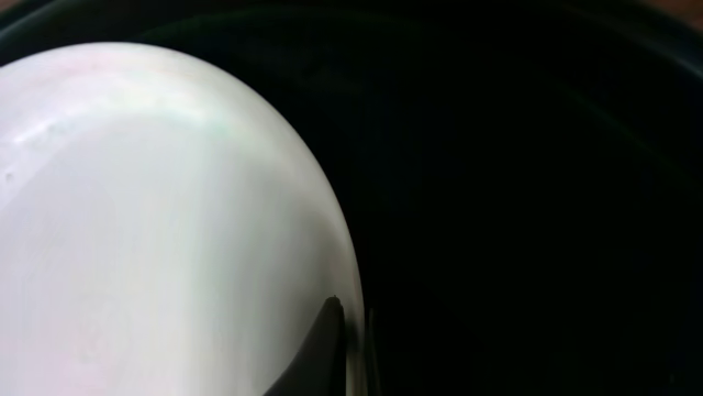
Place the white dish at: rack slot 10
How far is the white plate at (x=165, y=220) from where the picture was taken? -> 12 cm.
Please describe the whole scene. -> A smooth, white, rounded object that looks like a plate fills much of the left side. The rest is mostly a very dark surface with a curved rim near the top, and a dark pointed tip, probably part of the gripper, shows at the bottom edge.
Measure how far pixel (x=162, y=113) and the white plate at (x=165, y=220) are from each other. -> Straight line: 4 cm.
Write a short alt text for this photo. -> A close-up of a round white dish against a very dark background, with a dark pointed tip at the bottom.
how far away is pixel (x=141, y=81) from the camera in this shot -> About 12 cm from the camera.
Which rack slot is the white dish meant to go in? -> The white dish is meant to go in rack slot 10.
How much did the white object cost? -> Can't tell from the photo.
